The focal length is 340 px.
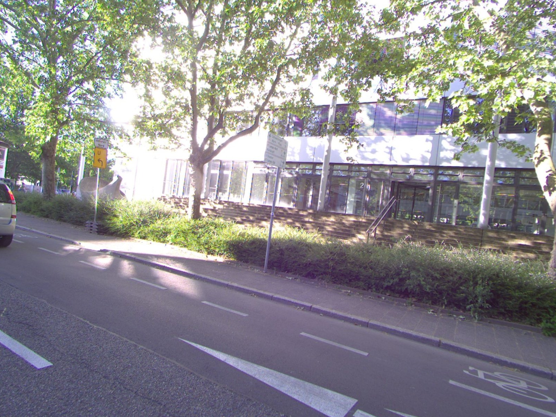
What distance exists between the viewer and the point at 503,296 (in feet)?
22.5

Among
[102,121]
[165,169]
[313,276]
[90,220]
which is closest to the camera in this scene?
[313,276]

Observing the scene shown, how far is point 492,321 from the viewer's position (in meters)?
6.73

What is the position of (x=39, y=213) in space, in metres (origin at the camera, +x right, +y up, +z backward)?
(-11.19, -0.23, -15.72)

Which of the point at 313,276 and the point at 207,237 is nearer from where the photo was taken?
the point at 313,276

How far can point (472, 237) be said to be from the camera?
14.2 m

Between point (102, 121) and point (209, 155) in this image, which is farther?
point (102, 121)

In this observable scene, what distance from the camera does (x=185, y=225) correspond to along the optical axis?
445 inches

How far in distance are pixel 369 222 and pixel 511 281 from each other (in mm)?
9837

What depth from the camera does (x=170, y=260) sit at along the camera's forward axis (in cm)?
942

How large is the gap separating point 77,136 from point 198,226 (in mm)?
16181

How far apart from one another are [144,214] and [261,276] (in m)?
6.11

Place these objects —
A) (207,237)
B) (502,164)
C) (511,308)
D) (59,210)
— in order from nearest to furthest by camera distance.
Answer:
1. (511,308)
2. (207,237)
3. (59,210)
4. (502,164)

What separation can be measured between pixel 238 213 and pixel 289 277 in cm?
1070

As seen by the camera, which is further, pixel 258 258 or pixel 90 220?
pixel 90 220

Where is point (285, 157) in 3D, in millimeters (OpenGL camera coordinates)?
(203, 1319, -9340)

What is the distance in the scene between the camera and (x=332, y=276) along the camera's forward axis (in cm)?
859

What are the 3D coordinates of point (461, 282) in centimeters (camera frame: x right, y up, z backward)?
(382, -148, -724)

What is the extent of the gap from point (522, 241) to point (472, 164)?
6.35 metres

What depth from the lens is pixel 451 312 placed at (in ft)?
23.3

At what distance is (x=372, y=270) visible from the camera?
8.25 meters

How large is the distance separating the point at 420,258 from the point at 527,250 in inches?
300

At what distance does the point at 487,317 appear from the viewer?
22.5 ft
